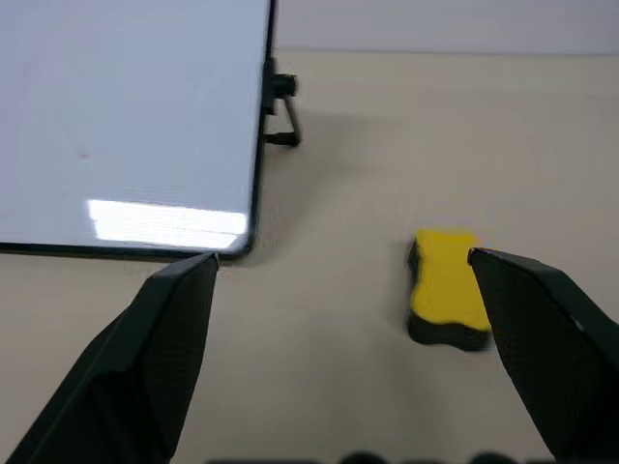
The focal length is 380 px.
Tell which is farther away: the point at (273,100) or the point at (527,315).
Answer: The point at (273,100)
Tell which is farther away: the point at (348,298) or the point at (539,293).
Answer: The point at (348,298)
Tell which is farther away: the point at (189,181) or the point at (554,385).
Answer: The point at (189,181)
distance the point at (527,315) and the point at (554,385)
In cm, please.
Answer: 1.3 cm
